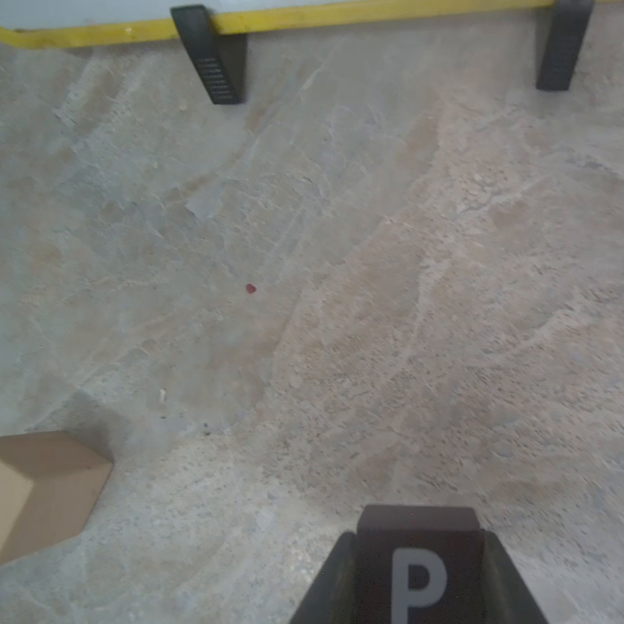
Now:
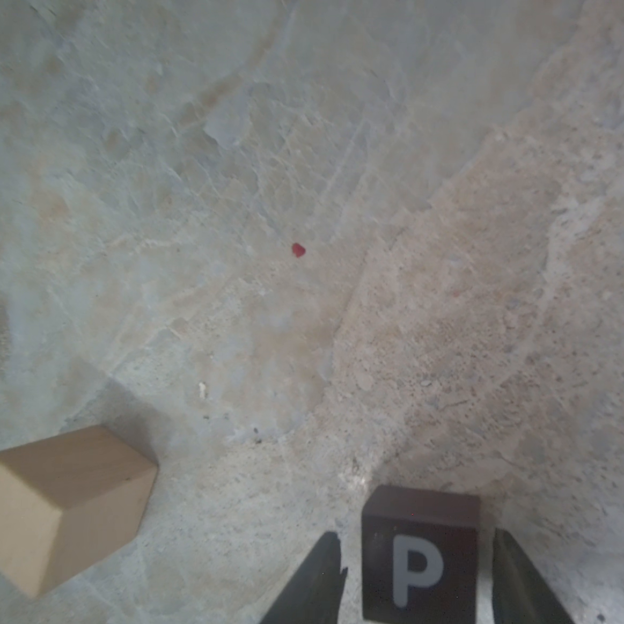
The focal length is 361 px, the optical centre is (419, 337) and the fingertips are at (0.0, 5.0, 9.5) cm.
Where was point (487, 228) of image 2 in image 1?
[381, 276]
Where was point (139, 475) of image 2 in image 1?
[97, 467]
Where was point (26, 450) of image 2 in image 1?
out of view
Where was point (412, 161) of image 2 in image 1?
[333, 234]
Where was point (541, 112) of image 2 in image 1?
[412, 209]
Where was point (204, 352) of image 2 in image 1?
[167, 364]
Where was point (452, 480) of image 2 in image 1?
[358, 451]
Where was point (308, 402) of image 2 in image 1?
[251, 399]
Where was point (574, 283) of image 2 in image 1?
[435, 310]
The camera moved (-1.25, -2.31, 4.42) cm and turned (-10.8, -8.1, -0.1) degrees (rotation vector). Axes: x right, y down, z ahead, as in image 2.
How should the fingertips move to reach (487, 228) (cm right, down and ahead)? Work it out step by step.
In image 1: (381, 276)
Lens distortion: small
With the camera's turn undone = (381, 276) rotated by (10.8, 8.1, 0.1) degrees = (432, 203)
Parallax in x = 432 - 487 = -55 px
Pixels from centre = 432 - 419 = 13 px
Depth = (focal length · move right - pixels from centre · move ahead) / parallax = (361 · (-1.25) - 13 · 4.42) / (-55) = (-451.25 - 57.46) / (-55) = -508.71 / (-55) = 9.2 cm
Right of the camera ≈ 1.8 cm
Down from the camera ≈ -2.6 cm
From the fingertips = (right, down, depth) - fingertips = (1.8, -2.6, 9.2) - (0.0, 5.0, 9.5) = (1.8, -7.6, -0.3) cm
Would the fingertips close on that exact spot? no
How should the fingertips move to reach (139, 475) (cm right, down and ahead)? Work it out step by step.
In image 1: (97, 467)
Lens distortion: small
With the camera's turn undone = (97, 467) rotated by (10.8, 8.1, 0.1) degrees = (190, 385)
Parallax in y = 385 - 475 = -90 px
Pixels from centre = 385 - 337 = 48 px
Depth = (focal length · move down - pixels from centre · move ahead) / parallax = (361 · (-2.31) - 48 · 4.42) / (-90) = (-833.91 - 212.16) / (-90) = -1046.07 / (-90) = 11.6 cm
Right of the camera ≈ -9.0 cm
Down from the camera ≈ 4.2 cm
From the fingertips = (right, down, depth) - fingertips = (-9.0, 4.2, 11.6) - (0.0, 5.0, 9.5) = (-9.0, -0.8, 2.1) cm
Would the fingertips close on that exact spot? no
